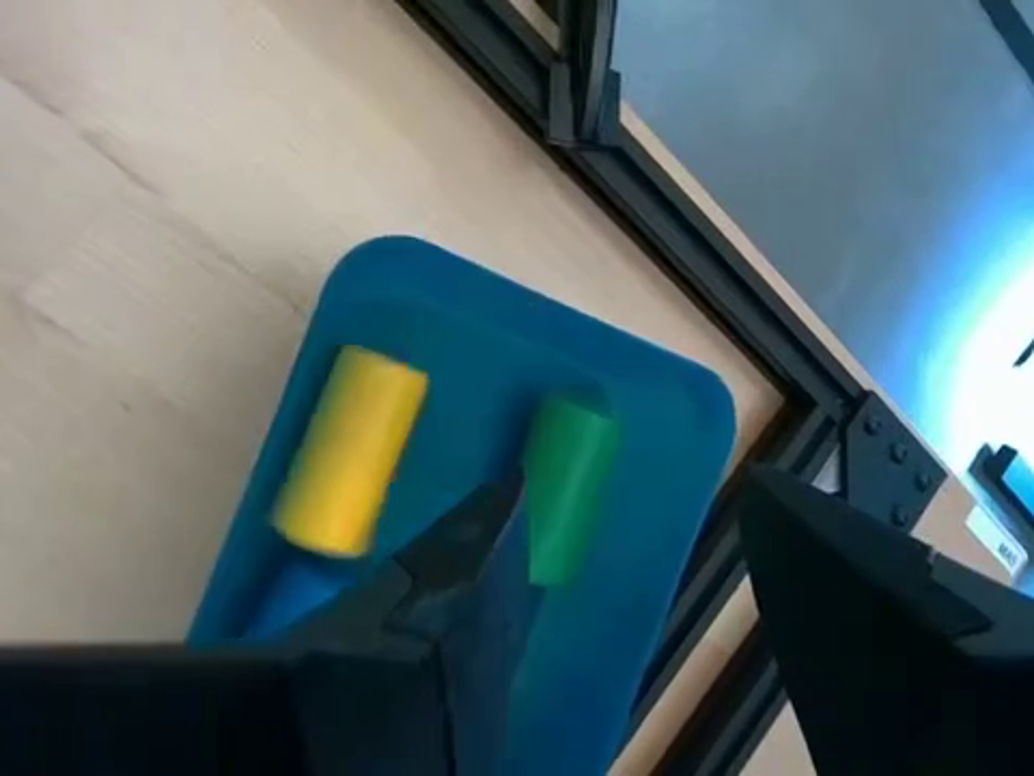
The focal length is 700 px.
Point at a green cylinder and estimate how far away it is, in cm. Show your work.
Pixel: (567, 486)
Edge pixels: (532, 585), (583, 404)
Span in the image = √((583 - 532)² + (585 - 404)²) = 188 px
Actual span ≈ 6.4 cm
Depth = focal length · actual span / span in the image = 700 · 6.4 / 188 = 23.8 cm
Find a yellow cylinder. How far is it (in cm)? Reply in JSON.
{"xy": [352, 449], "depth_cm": 21.5}
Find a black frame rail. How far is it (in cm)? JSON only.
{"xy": [584, 98], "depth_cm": 22.7}
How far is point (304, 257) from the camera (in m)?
0.230
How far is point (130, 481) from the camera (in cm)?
21.8
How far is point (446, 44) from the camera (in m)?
0.239
